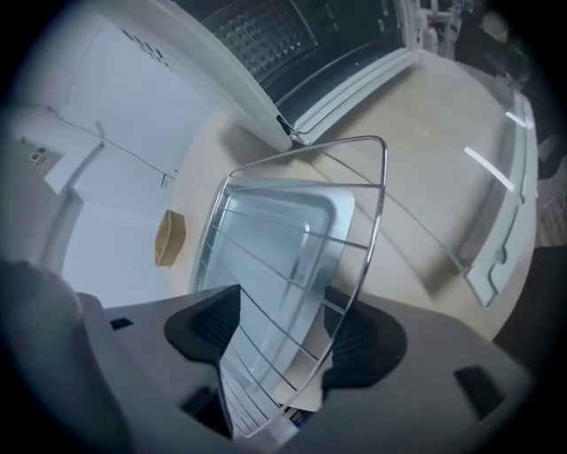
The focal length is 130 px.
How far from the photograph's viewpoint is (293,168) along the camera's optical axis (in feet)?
0.565

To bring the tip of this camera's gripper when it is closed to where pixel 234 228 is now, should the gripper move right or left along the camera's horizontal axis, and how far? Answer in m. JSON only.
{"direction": "left", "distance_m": 0.069}

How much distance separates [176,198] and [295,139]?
19.77 inches

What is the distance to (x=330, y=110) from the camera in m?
0.125

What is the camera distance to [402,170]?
4.10 inches

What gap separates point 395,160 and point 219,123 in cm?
51.5

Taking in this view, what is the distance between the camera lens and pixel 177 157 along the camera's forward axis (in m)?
1.198

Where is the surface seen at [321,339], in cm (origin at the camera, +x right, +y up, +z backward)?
(4.1, -12.0, -11.1)

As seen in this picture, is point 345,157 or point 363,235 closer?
point 363,235

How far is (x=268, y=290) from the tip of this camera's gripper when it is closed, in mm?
54

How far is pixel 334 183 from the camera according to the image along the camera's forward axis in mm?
138

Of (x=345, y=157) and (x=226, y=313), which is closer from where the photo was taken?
(x=226, y=313)

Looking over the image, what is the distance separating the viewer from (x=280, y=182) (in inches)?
6.36

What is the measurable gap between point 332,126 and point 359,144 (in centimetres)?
4.9

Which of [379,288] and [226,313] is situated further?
[379,288]

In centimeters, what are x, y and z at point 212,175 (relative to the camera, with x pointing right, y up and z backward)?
(-16.9, 11.9, -29.5)

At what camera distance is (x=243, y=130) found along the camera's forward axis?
27.0cm

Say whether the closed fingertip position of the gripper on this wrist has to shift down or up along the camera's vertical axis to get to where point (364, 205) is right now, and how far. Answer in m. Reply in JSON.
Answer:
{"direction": "up", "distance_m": 0.072}

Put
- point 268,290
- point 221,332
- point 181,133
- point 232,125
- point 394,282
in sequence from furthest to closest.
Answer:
point 181,133
point 232,125
point 268,290
point 394,282
point 221,332

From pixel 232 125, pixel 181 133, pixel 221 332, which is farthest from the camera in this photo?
pixel 181 133

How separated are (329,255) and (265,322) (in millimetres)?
118

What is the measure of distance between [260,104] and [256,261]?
0.177 metres

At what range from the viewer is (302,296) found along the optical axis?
12.8cm

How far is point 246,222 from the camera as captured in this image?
0.197m

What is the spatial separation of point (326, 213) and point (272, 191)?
7.6cm

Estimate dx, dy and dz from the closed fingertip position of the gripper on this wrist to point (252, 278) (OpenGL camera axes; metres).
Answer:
(-0.032, -0.020, -0.063)

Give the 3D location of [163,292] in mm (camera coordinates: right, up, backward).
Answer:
(-833, -481, -701)
